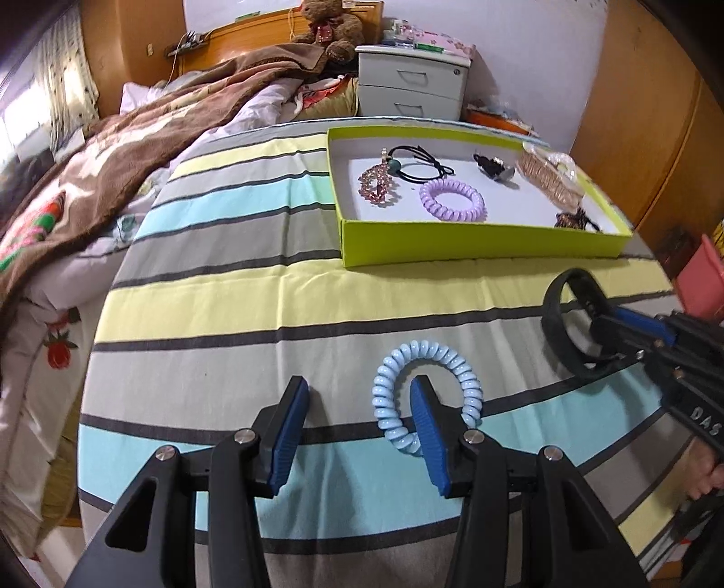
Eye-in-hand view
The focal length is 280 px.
Prompt: Quick check: how far is the surface at 123,361 from the surface at 515,159?
Response: about 40.3 cm

Prompt: Quick check: how far is the surface at 481,421 from the surface at 176,289?
Response: about 19.3 cm

Prompt: Quick check: how far is the surface at 519,472 from the surface at 389,166?
Response: about 22.7 cm

Prompt: Determine whether the surface at 425,420 is positioned at a distance of less than 20 cm from the camera.
Response: yes

Prompt: At what distance from the camera does the surface at 389,166 appear?
Response: about 21.1 cm

Prompt: What's the z-distance of the surface at 176,289 from the camera?
Response: about 15.3 cm

Prompt: What's the depth of the surface at 481,421 in this frame?
Response: about 11.5 cm

